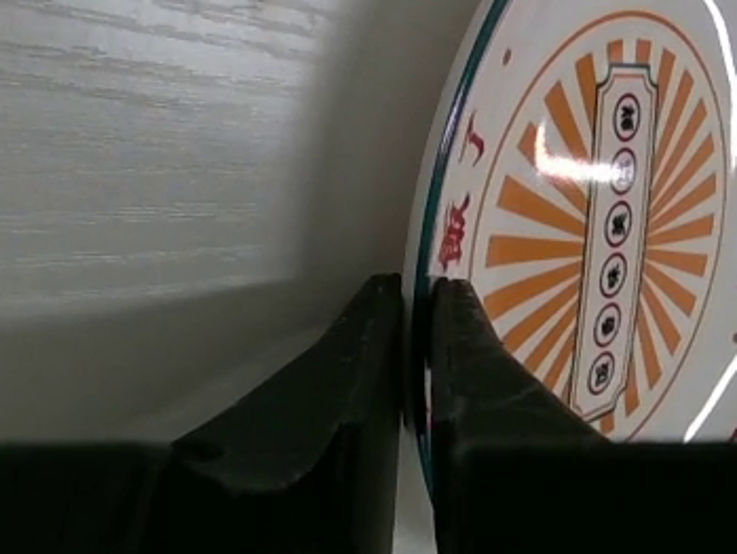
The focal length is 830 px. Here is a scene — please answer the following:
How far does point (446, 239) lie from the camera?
0.149 metres

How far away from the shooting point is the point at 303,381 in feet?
0.316

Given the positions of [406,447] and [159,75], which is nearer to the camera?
[159,75]

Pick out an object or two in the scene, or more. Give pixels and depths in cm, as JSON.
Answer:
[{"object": "plate", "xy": [632, 214], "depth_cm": 19.2}]

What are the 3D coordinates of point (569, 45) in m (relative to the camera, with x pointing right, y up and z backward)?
(0.041, 0.047, -0.163)

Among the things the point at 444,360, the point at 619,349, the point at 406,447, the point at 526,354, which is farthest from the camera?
the point at 619,349

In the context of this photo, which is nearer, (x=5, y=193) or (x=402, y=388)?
(x=5, y=193)

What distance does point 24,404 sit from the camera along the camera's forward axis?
0.114 meters

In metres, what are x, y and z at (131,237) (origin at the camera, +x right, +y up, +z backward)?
(-0.032, 0.006, -0.117)

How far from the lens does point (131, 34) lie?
0.110 metres

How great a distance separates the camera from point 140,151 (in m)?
0.115

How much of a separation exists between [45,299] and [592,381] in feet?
0.424

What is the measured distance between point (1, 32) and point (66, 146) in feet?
0.052

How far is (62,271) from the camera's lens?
112 millimetres

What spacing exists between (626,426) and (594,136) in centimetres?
8.0

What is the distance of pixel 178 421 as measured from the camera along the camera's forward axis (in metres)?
0.130

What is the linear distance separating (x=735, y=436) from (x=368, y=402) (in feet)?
0.664

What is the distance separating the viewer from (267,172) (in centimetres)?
12.9
